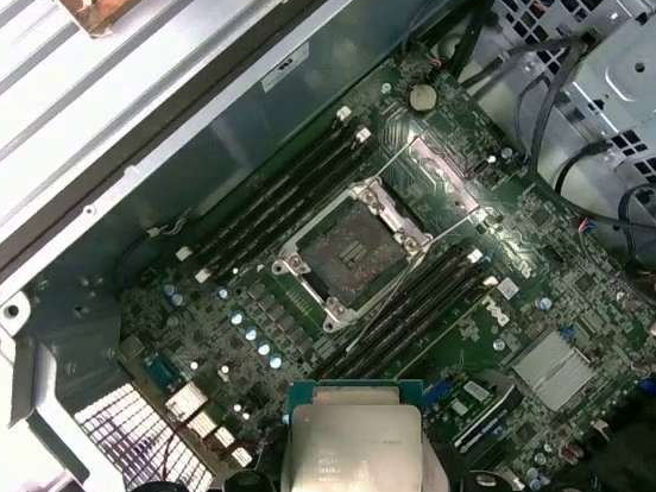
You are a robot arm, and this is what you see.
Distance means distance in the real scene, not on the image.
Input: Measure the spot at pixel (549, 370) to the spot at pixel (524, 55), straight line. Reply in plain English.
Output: About 236 millimeters.
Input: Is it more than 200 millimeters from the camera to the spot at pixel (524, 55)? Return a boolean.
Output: True
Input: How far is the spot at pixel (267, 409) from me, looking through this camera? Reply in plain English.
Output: Roughly 331 millimeters from the viewpoint.
